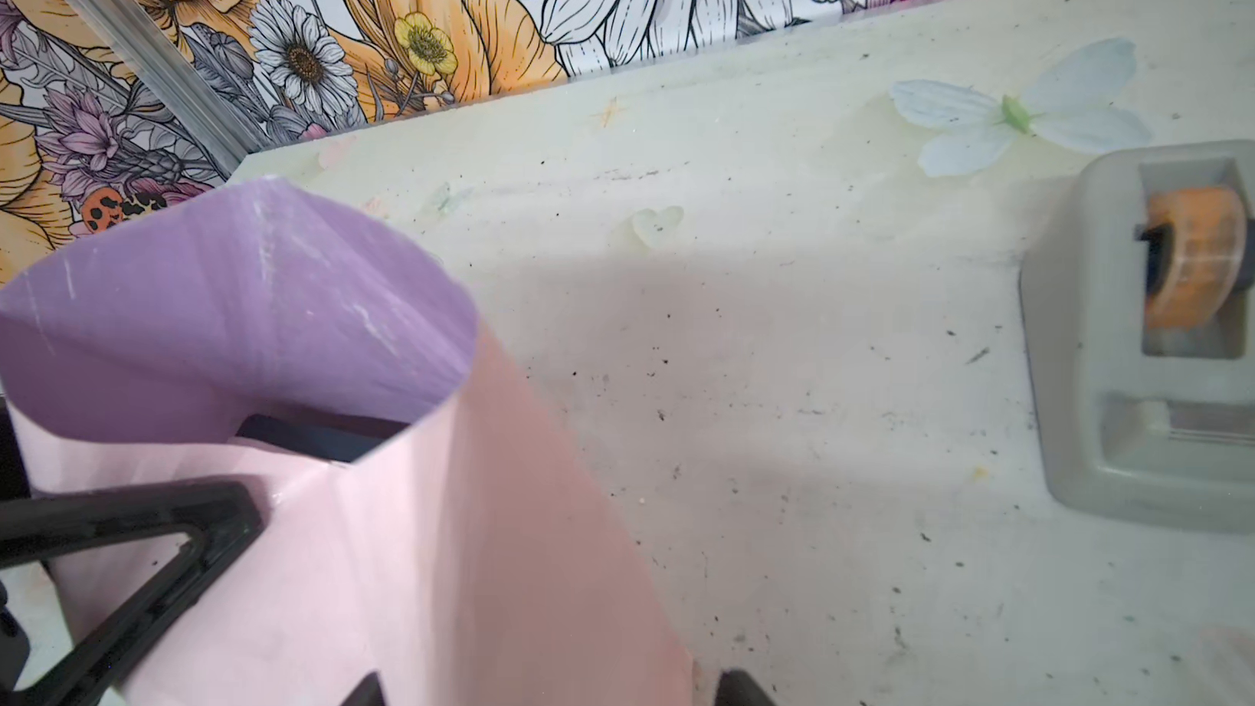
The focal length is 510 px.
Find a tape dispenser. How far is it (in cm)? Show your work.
Position in the image: (1165, 267)
Opposite edges: (1163, 147), (1163, 524)
Apparent span = 524 − 147 = 377 px
Real span ≈ 12.2 cm
Depth = focal length × real span ÷ apparent span = 510 × 12.2 ÷ 377 = 16.5 cm
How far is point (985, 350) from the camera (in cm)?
21.7
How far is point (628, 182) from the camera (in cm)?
35.8
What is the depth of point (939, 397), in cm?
21.5
